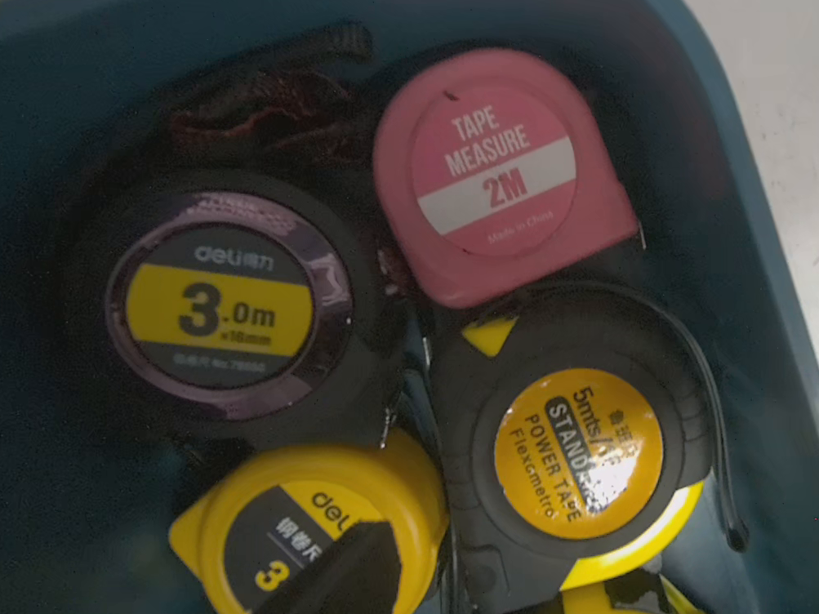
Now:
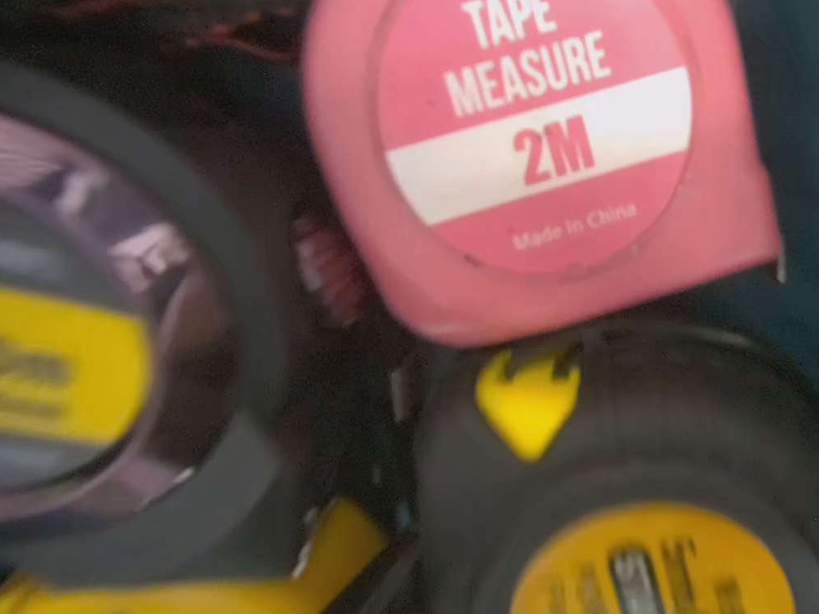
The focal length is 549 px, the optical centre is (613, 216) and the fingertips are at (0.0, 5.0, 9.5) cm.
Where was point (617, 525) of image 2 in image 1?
[547, 388]
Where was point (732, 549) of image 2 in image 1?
[614, 390]
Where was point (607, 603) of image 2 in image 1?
[548, 435]
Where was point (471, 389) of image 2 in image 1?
[462, 331]
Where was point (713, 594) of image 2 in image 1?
[608, 419]
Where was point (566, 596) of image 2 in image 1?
[524, 435]
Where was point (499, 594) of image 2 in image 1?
[486, 440]
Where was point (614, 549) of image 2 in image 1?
[548, 402]
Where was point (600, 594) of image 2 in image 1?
[543, 430]
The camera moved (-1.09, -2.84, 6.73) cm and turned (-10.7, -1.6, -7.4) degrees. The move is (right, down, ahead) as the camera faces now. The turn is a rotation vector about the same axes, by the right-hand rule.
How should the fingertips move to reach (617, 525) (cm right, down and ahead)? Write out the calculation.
In image 1: (547, 388)
Lens distortion: small
Without the rotation = (547, 388) rotated by (10.7, 1.6, 7.4) degrees = (550, 272)
Shift in y = 272 − 525 = -253 px
Pixels from centre = 272 − 216 = 56 px
Depth = (focal length × move down − pixels from centre × move ahead) ÷ shift = (549 × (-2.84) − 56 × 6.73) ÷ (-253) = (-1559.16 − 376.88) ÷ (-253) = -1936.04 ÷ (-253) = 7.7 cm
Right of the camera ≈ 0.0 cm
Down from the camera ≈ 4.0 cm
Offset = (right, down, depth) − fingertips = (0.0, 4.0, 7.7) − (0.0, 5.0, 9.5) = (0.0, -1.0, -1.8) cm
Would the fingertips close on that exact spot? maybe
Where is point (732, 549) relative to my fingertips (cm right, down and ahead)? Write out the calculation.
In image 1: (614, 390)
Lens distortion: small
Without the rotation = (614, 390) rotated by (10.7, 1.6, 7.4) degrees = (614, 282)
Shift in y = 282 − 549 = -267 px
Pixels from centre = 282 − 216 = 66 px
Depth = (focal length × move down − pixels from centre × move ahead) ÷ shift = (549 × (-2.84) − 66 × 6.73) ÷ (-267) = (-1559.16 − 444.18) ÷ (-267) = -2003.34 ÷ (-267) = 7.5 cm
Right of the camera ≈ 1.6 cm
Down from the camera ≈ 4.2 cm
Offset = (right, down, depth) − fingertips = (1.6, 4.2, 7.5) − (0.0, 5.0, 9.5) = (1.6, -0.8, -2.0) cm
Would the fingertips close on that exact spot? maybe
